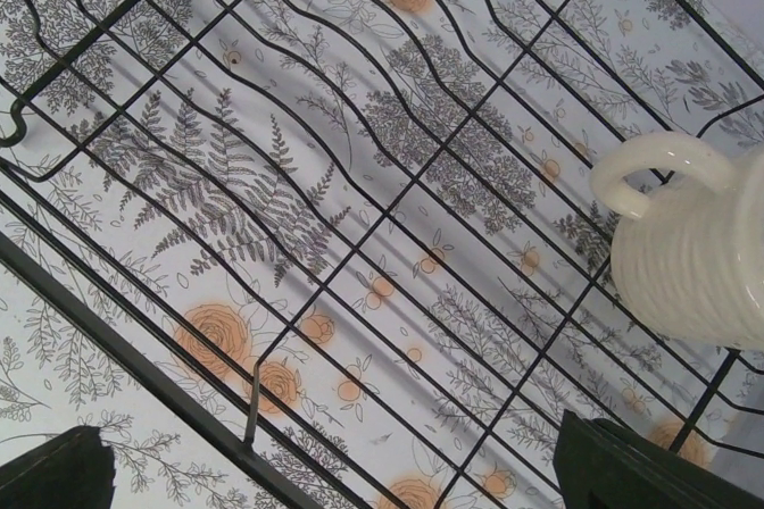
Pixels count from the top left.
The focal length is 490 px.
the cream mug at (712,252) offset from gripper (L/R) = 16 cm to the right
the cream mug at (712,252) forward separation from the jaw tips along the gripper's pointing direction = 13 cm
